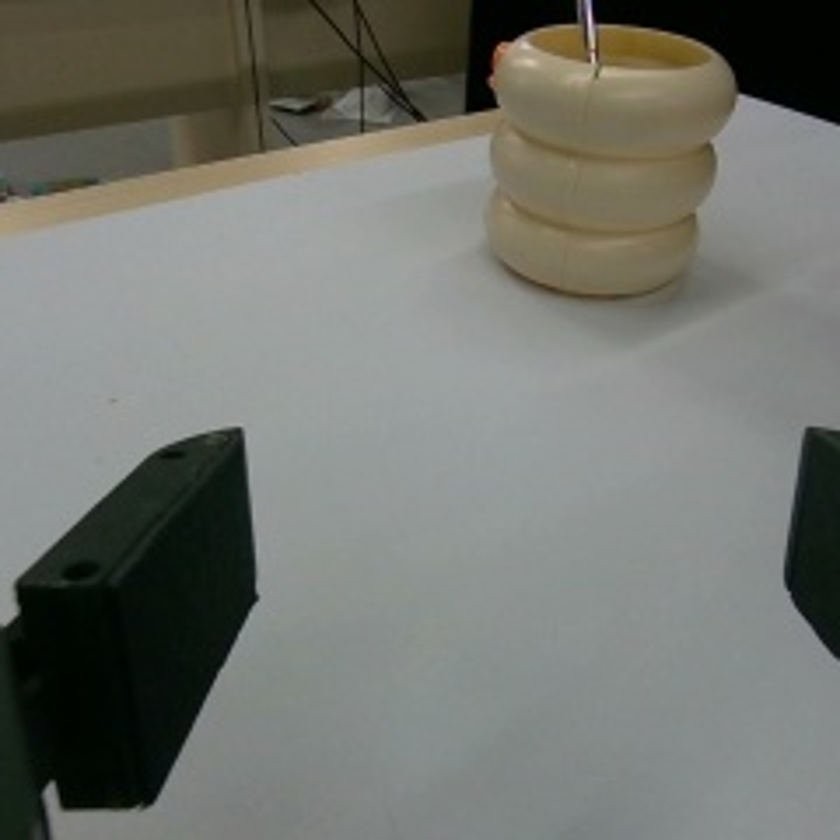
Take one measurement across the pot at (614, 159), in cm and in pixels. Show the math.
Physical size: about 9.8 cm
Opposite edges: (492, 136), (711, 182)
Size in pixels = sqrt((711 - 492)^2 + (182 - 136)^2) = 224 px
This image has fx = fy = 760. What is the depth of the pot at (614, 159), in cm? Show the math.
Distance from the camera = focal length * physical size / size in pixels = 760 * 9.8 / 224 = 33.3 cm
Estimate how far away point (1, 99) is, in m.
1.300
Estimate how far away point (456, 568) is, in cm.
22.6
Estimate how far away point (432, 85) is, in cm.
171.2
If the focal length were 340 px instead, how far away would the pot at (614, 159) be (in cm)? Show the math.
Distance from the camera = focal length * physical size / size in pixels = 340 * 9.8 / 224 = 14.9 cm
